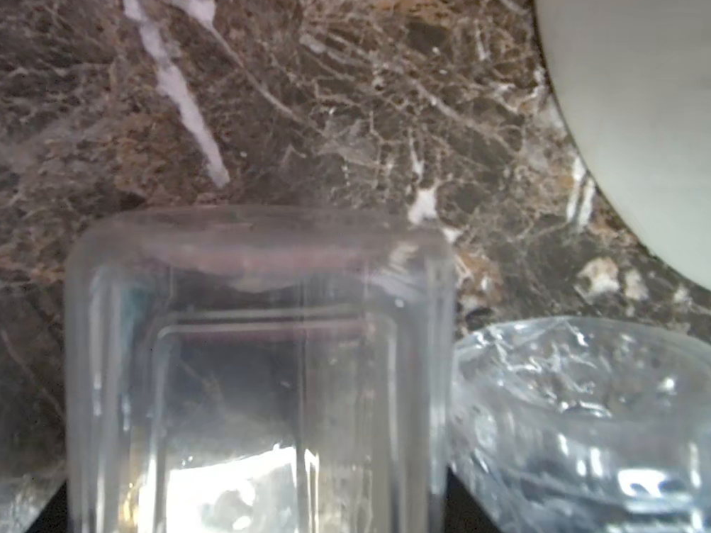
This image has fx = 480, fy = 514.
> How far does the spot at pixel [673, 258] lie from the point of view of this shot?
17.6 cm
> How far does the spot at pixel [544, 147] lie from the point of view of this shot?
15.7 cm
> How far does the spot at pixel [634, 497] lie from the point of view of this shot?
10.2 cm
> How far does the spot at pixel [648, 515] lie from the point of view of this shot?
10.2 cm
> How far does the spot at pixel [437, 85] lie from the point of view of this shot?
13.8 cm
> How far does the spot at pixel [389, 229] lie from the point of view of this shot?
13.8 cm
